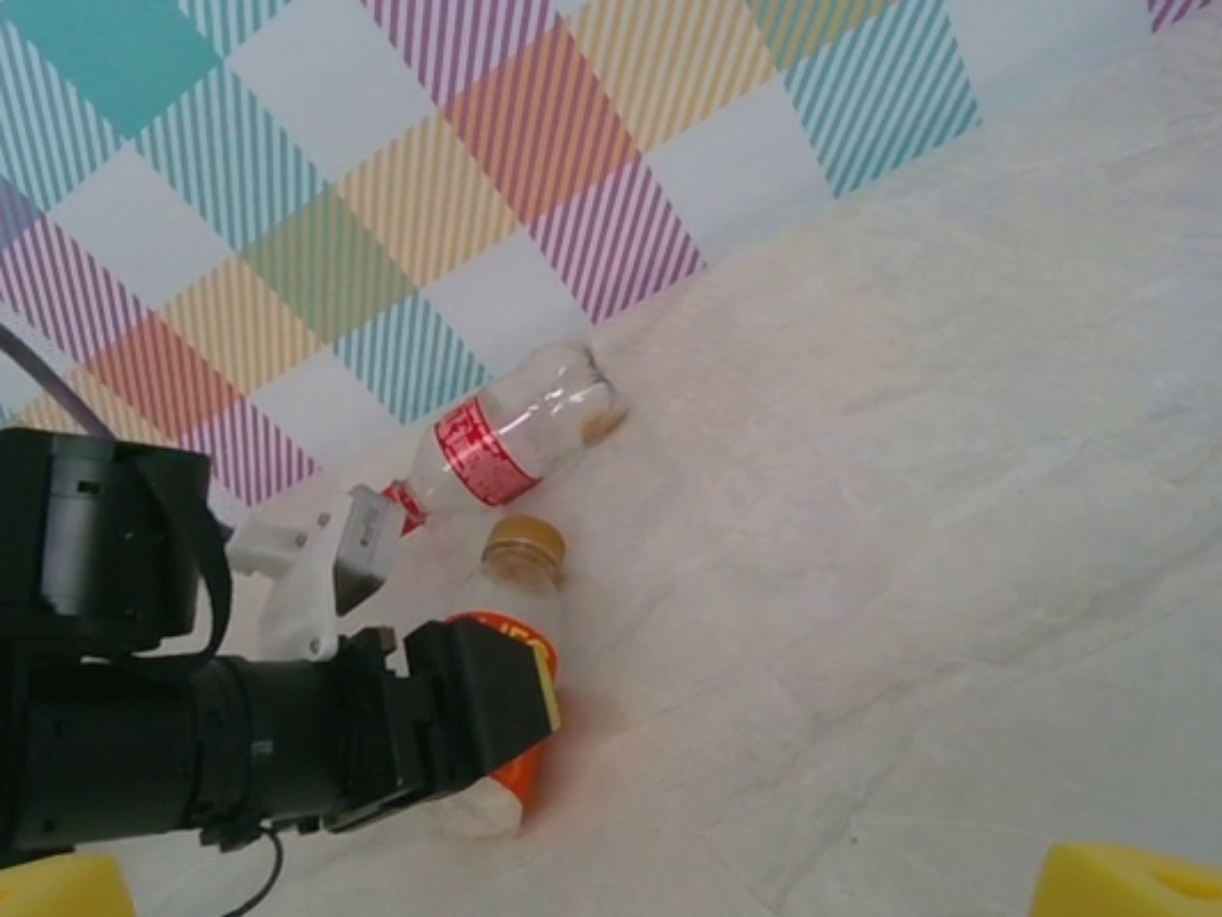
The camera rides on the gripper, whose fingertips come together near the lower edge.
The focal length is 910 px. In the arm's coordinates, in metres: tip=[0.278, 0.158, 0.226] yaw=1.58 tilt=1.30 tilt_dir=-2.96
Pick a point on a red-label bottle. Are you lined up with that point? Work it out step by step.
Red-label bottle: at (495, 444)
Where the gripper would land if lowered straight down: below the image
Error right in the image ≈ -0.152 m
Error up in the image ≈ 0.356 m
Image right, in the arm's axes = (cos(yaw), sin(yaw)) = (cos(1.58), sin(1.58)) = (-0.009, 1.000)
Image up, in the arm's axes = (-sin(yaw), cos(yaw)) = (-1.000, -0.009)
Move = error right * image right + error up * image up = -0.152 * (-0.009, 1.000) + 0.356 * (-1.000, -0.009) = (-0.355, -0.155) m
Goal = tip + move = (0.278, 0.158) + (-0.355, -0.155) = (-0.077, 0.003) m
Distance to move = sqrt((-0.355)^2 + (-0.155)^2) = 0.387 m
Lined up (within 0.02 m)? 0.387 >= 0.02, so no
